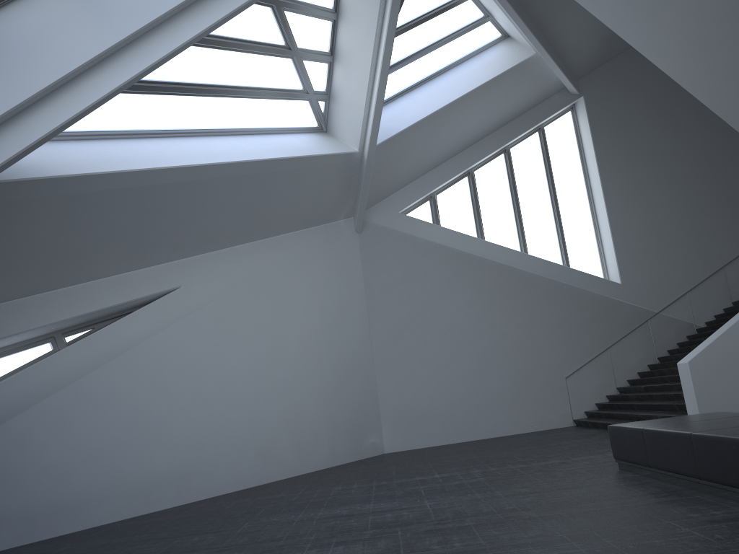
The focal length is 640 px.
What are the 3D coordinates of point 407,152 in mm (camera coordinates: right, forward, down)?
(964, 16276, -3166)

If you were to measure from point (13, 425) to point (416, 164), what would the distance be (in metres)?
11.5

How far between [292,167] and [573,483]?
815 centimetres

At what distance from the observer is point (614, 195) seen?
62.1ft

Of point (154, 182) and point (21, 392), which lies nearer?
point (21, 392)

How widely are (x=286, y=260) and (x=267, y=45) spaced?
441cm

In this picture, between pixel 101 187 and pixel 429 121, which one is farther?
pixel 429 121

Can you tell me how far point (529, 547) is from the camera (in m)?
4.89

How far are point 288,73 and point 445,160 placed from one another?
6091 mm

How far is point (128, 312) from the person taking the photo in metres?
10.9

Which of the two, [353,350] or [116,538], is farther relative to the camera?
[353,350]

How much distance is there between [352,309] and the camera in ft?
51.4

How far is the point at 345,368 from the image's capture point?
586 inches

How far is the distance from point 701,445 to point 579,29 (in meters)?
14.6

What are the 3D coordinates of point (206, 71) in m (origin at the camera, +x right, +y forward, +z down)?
(-2.84, 11.13, -3.57)

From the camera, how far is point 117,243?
1009 centimetres

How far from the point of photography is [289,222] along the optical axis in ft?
46.2

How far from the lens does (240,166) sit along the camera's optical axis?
11.6m

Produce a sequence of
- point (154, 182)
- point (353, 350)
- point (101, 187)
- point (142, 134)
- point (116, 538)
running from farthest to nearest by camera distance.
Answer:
point (353, 350) → point (142, 134) → point (154, 182) → point (101, 187) → point (116, 538)

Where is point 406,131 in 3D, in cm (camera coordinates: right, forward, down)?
(91, 1568, -356)

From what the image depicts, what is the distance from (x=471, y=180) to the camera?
18391 mm

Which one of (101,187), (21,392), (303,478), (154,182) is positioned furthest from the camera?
(303,478)

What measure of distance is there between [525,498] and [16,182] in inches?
283
